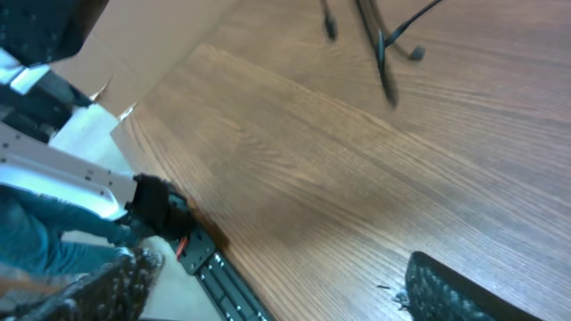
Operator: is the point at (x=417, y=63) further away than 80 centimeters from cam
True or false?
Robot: False.
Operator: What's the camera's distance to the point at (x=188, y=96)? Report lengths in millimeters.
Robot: 845 millimeters.
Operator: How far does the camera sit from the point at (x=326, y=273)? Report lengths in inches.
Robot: 16.9 inches.
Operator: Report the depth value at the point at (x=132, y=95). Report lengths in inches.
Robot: 37.2 inches.
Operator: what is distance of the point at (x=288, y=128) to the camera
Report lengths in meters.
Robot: 0.615 meters.
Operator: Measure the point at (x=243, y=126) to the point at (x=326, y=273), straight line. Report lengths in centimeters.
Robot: 38.4 centimeters.
